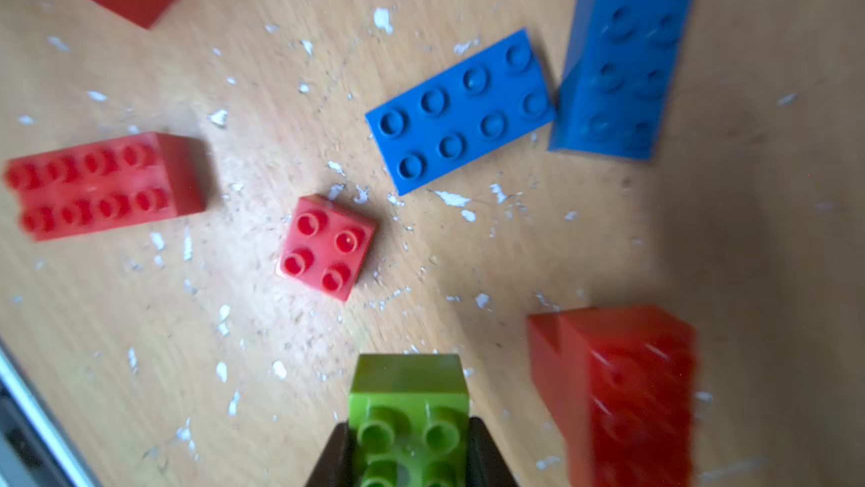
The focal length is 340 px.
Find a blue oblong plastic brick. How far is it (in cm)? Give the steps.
Pixel: (477, 107)
Endpoints: (381, 153), (542, 72)
Size in pixels = sqrt((542 - 381)^2 + (153 - 72)^2) = 180 px
Physical size: about 6.2 cm
Depth = focal length * physical size / size in pixels = 340 * 6.2 / 180 = 11.7 cm
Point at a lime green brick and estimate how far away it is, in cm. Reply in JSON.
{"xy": [409, 391], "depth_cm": 8.1}
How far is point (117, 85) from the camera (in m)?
0.145
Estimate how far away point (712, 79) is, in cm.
13.5
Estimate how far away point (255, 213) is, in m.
0.153
